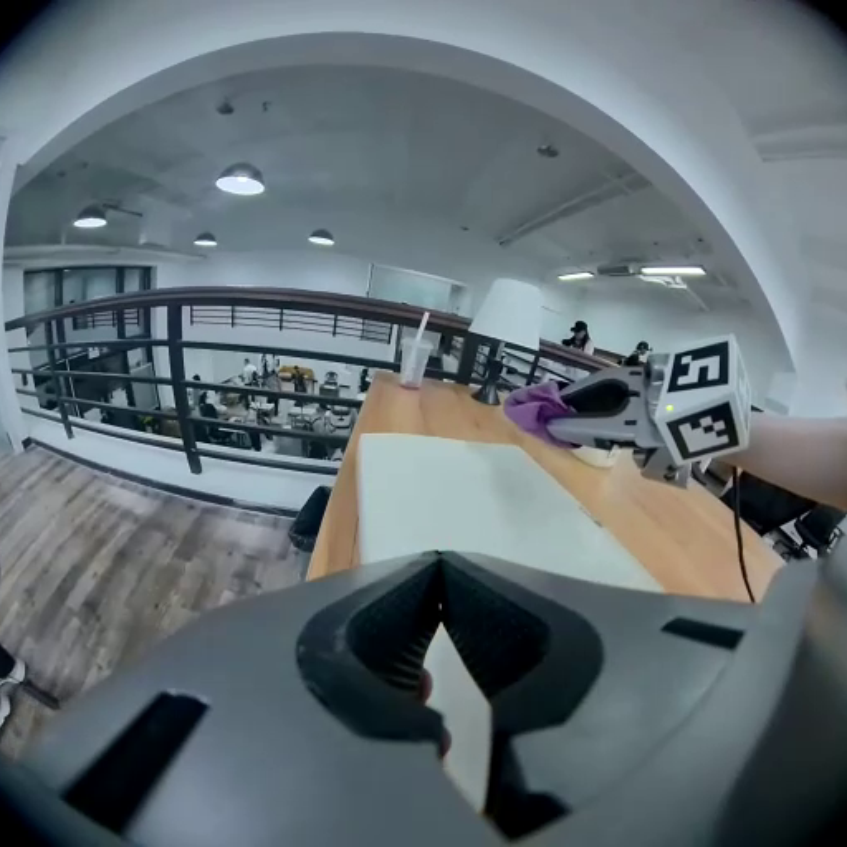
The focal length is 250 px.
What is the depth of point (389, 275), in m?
5.291
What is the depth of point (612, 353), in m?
5.038
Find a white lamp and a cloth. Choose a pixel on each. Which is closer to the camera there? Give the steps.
White lamp: at (510, 316), depth ≈ 64.7 cm
Cloth: at (531, 407), depth ≈ 27.5 cm
Comparison: 27.5 < 64.7
Closer to the camera: cloth
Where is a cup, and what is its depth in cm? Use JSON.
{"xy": [414, 354], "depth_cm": 69.6}
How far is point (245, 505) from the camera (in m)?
1.018
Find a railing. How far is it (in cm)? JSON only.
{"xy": [308, 310], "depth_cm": 81.8}
